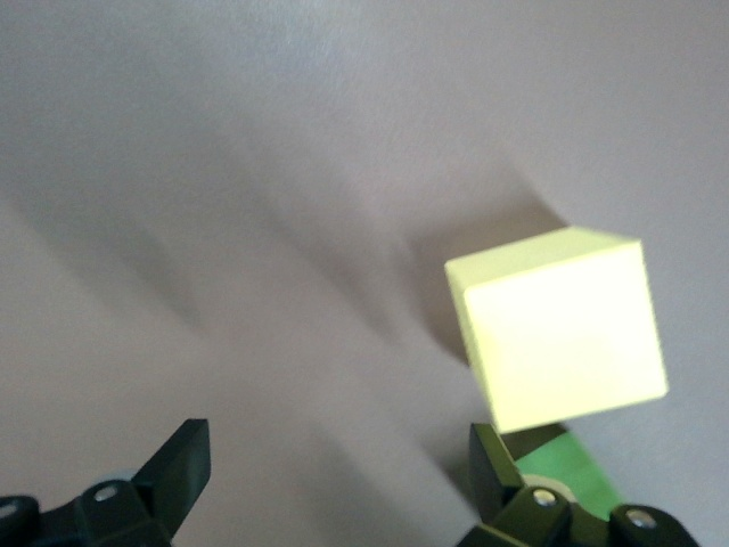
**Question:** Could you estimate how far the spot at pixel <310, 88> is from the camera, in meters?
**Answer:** 0.201 meters

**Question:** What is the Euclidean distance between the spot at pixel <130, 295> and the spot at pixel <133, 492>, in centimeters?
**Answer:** 14.3 centimeters

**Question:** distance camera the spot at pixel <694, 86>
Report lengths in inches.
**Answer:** 7.6 inches

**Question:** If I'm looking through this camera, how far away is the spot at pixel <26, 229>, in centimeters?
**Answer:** 21.9 centimeters

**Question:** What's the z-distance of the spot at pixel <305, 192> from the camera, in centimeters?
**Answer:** 21.0 centimeters

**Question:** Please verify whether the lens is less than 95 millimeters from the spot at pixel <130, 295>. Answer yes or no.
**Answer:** no

